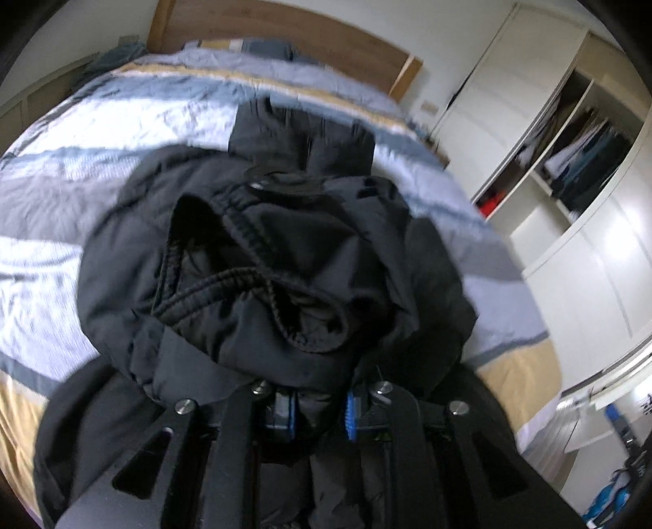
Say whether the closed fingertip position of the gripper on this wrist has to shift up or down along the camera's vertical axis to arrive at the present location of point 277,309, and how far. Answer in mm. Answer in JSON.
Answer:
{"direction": "up", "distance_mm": 22}

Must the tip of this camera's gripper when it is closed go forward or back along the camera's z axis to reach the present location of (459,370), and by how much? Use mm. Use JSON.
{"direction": "forward", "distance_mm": 144}

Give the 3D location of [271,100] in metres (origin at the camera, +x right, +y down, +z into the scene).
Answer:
(-0.184, -0.621, 0.726)

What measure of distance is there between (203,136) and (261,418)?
1.831ft

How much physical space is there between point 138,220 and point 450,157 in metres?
2.145

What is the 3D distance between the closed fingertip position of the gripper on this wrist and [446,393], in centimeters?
21.2

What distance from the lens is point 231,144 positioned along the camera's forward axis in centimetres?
39.5

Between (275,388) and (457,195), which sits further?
(457,195)

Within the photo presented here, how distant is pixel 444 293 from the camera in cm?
28.0

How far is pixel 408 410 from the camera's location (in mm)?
65

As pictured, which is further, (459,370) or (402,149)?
(402,149)

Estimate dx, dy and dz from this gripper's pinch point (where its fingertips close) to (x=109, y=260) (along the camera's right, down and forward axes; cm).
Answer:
(-18.1, -4.6, 2.3)

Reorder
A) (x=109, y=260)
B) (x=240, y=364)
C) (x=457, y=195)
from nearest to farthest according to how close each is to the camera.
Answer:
(x=240, y=364) → (x=109, y=260) → (x=457, y=195)

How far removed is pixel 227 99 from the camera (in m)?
0.607

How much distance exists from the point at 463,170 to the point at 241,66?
5.479 ft

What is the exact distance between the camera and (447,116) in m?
1.675

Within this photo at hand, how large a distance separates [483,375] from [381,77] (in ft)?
6.177

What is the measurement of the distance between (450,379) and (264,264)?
0.282 meters

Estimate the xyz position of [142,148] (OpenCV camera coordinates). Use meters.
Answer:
(-0.351, -0.243, 0.347)

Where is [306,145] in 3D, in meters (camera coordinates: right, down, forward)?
(-0.031, -0.234, 0.416)

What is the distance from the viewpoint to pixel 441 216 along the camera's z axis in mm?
614

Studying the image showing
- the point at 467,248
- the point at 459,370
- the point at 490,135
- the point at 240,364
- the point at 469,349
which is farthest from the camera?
the point at 490,135

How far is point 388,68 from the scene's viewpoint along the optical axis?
129.1 centimetres

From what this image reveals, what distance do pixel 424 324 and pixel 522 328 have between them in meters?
0.482

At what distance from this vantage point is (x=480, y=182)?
1457 millimetres

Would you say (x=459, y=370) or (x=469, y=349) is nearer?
(x=459, y=370)

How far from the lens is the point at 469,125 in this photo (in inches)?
58.35
